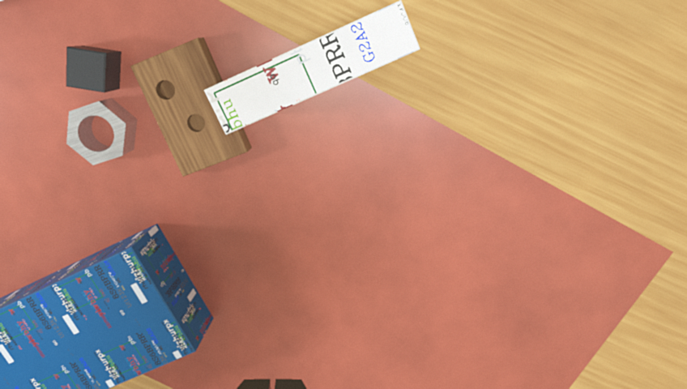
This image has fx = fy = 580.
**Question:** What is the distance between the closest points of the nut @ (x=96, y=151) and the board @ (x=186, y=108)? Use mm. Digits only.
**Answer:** 18

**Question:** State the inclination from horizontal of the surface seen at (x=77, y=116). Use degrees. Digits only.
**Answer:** 1

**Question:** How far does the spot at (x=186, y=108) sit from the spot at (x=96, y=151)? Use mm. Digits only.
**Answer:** 69

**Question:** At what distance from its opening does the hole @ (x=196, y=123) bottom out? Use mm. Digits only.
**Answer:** 7

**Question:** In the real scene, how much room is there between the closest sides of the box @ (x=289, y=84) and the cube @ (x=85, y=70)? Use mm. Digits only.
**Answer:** 78

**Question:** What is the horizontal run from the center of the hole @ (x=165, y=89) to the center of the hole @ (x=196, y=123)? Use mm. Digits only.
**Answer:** 29

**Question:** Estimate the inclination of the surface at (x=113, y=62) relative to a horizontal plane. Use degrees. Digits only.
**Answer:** 90

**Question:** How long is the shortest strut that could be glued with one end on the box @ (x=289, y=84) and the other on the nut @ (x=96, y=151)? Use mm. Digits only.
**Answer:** 75

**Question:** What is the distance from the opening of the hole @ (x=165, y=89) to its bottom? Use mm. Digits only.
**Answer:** 9

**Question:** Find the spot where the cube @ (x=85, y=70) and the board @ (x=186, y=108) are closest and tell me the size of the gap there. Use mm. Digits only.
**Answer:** 12

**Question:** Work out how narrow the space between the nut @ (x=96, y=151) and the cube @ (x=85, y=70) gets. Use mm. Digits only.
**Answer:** 7

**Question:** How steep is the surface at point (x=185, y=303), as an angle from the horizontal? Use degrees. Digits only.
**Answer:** 90

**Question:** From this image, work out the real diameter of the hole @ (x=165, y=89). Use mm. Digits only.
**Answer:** 13

